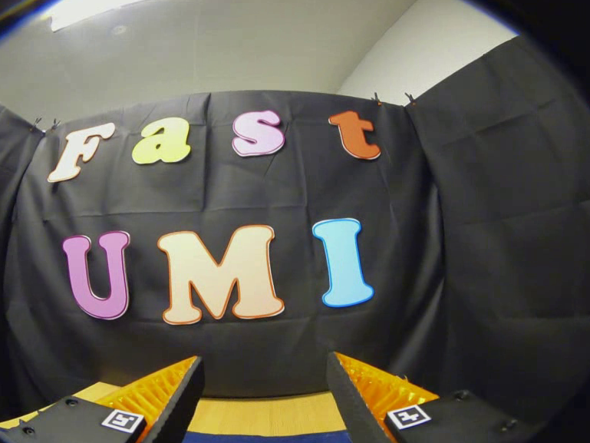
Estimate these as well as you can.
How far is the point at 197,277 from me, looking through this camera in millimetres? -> About 614 mm.
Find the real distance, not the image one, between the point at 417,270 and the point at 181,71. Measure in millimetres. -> About 2241 mm.
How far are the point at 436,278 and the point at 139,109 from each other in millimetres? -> About 1379 mm.
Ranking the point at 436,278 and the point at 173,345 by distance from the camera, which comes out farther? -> The point at 436,278.
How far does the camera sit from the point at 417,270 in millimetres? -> About 803 mm.
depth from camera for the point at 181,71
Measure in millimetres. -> About 1515 mm.
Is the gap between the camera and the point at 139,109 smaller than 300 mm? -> No.
